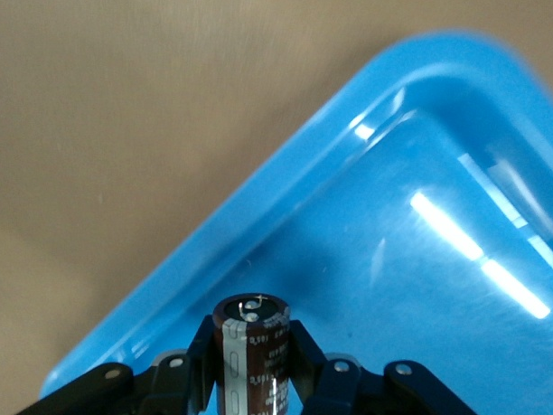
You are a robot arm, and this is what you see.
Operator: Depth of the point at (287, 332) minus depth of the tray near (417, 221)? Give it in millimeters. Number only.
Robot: -26
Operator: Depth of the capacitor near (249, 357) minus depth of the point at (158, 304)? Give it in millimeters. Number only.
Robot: -26
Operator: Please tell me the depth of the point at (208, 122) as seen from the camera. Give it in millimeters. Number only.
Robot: 163
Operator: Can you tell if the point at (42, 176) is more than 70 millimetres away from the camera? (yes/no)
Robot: Yes
